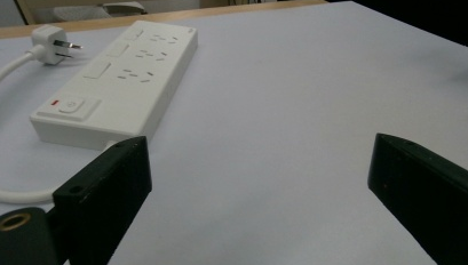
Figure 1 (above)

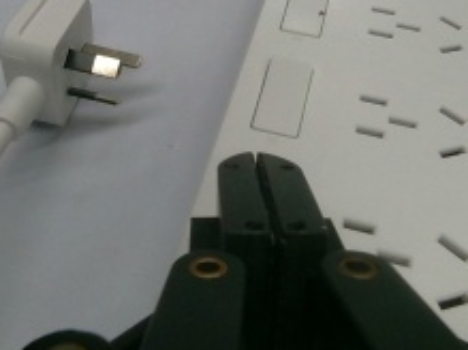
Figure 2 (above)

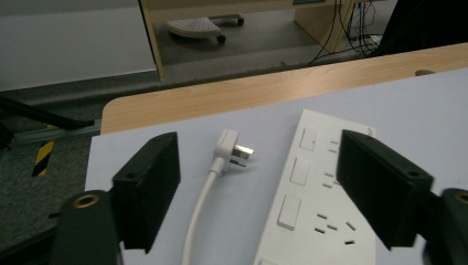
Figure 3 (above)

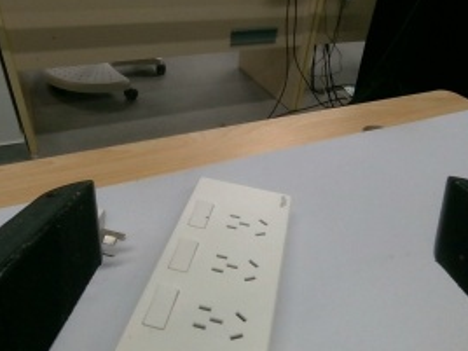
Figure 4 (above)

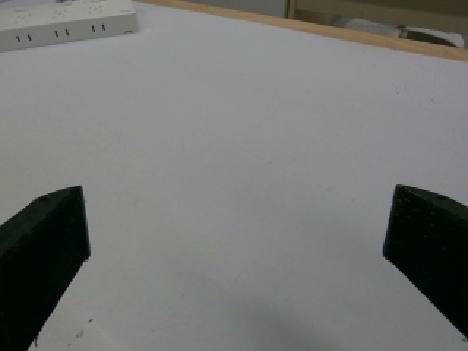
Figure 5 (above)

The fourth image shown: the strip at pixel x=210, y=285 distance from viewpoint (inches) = 10.0
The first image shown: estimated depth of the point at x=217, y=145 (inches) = 8.7
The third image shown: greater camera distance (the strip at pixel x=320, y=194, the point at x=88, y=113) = point at x=88, y=113
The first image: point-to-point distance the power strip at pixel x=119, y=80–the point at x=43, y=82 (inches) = 3.7
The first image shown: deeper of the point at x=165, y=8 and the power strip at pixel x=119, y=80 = point at x=165, y=8
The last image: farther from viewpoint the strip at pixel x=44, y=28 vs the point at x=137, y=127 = strip at pixel x=44, y=28
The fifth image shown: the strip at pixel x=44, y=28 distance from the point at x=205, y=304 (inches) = 15.0
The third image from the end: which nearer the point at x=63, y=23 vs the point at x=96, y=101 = point at x=63, y=23
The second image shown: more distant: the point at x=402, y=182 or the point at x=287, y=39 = point at x=287, y=39
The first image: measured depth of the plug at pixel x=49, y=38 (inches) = 10.3
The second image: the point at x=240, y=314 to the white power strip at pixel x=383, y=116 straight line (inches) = 3.8
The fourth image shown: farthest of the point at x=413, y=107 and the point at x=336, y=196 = point at x=413, y=107
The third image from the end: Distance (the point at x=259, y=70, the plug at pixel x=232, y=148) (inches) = 51.9
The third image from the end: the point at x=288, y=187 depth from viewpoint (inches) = 8.6
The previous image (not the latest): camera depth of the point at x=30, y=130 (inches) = 52.6
